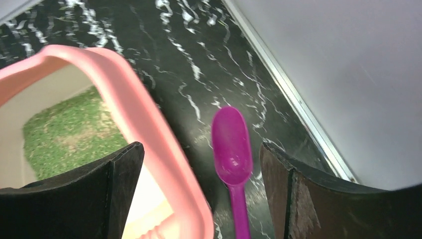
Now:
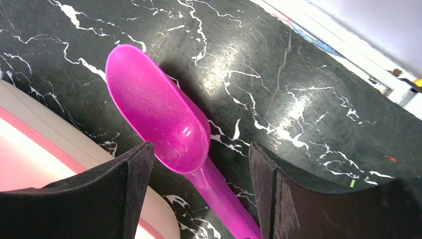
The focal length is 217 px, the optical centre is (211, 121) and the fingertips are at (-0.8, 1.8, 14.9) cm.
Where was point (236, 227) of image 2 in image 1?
[242, 230]
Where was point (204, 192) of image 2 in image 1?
[233, 199]
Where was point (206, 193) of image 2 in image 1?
[234, 201]
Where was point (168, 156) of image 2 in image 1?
[220, 171]
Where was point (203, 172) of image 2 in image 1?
[238, 189]
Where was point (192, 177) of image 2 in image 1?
[231, 188]
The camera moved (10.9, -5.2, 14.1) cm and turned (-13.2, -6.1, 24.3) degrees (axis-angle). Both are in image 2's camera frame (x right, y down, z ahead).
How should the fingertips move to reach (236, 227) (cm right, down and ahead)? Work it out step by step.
Match in image 1: (242, 230)
Lens distortion: small
Without the rotation = (242, 230) rotated by (13.2, 6.1, -24.3) degrees = (293, 151)
Disparity in y = 151 - 227 = -76 px
Pixels from centre = 151 - 121 = 30 px
Depth = (focal length × move down - pixels from centre × move ahead) / disparity = (217 × (-5.2) - 30 × 14.1) / (-76) = (-1128.4 - 423) / (-76) = -1551.4 / (-76) = 20.4 cm
Right of the camera = (x - centre x) × depth / focal length = (236 - 211) × 20.4 / 217 = 2.4 cm
Down from the camera = (y - centre y) × depth / focal length = (227 - 121) × 20.4 / 217 = 10.0 cm
From the fingertips = (right, down, depth) - fingertips = (2.4, 10.0, 20.4) - (-0.8, 1.8, 14.9) = (3.2, 8.2, 5.5) cm
Between the fingers? no
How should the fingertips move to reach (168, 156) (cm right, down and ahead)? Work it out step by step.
Match in image 1: (220, 171)
Lens distortion: small
Without the rotation = (220, 171) rotated by (13.2, 6.1, -24.3) degrees = (252, 109)
Disparity in x = 252 - 168 = 84 px
Pixels from centre = 252 - 211 = 41 px
Depth = (focal length × move right - pixels from centre × move ahead) / disparity = (217 × 10.9 - 41 × 14.1) / 84 = (2365.3 - 578.1) / 84 = 1787.2 / 84 = 21.3 cm
Right of the camera = (x - centre x) × depth / focal length = (168 - 211) × 21.3 / 217 = -4.2 cm
Down from the camera = (y - centre y) × depth / focal length = (156 - 121) × 21.3 / 217 = 3.4 cm
From the fingertips = (right, down, depth) - fingertips = (-4.2, 3.4, 21.3) - (-0.8, 1.8, 14.9) = (-3.4, 1.6, 6.4) cm
Between the fingers? no
